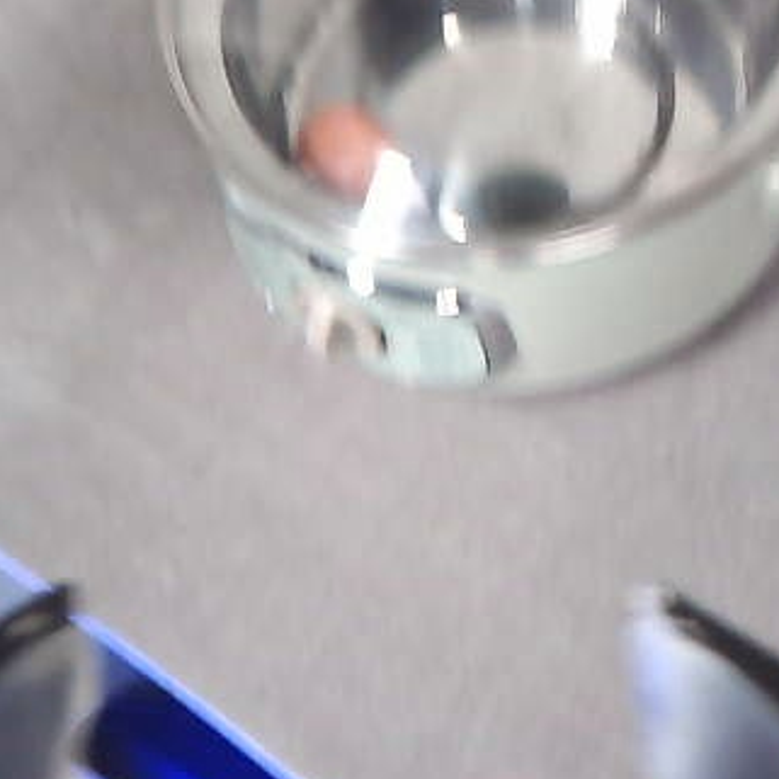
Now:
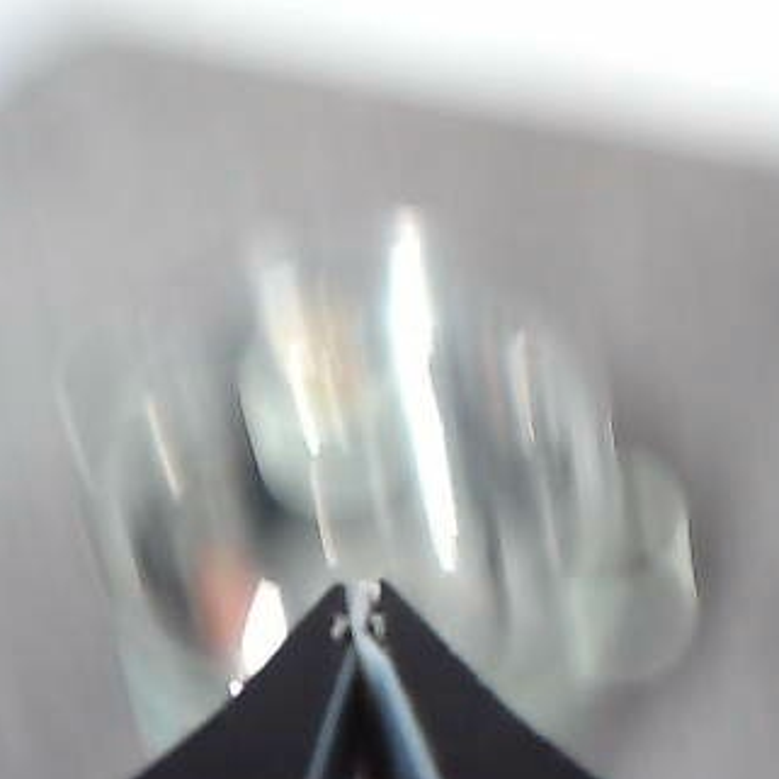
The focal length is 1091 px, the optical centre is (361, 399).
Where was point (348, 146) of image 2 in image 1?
out of view
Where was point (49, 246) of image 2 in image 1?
out of view
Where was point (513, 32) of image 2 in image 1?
out of view
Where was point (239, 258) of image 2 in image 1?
out of view
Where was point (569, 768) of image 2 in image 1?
on the gripper
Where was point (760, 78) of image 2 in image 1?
out of view
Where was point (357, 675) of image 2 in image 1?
on the gripper
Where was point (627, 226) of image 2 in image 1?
out of view
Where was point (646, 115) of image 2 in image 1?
out of view
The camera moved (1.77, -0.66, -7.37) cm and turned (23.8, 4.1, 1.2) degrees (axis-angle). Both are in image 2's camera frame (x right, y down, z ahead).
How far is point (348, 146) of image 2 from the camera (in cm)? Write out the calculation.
Match in image 1: out of view, so can't triangulate
Depth by eye ≈ 87.3 cm
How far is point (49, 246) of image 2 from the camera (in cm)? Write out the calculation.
Match in image 1: out of view, so can't triangulate
Depth by eye ≈ 83.2 cm
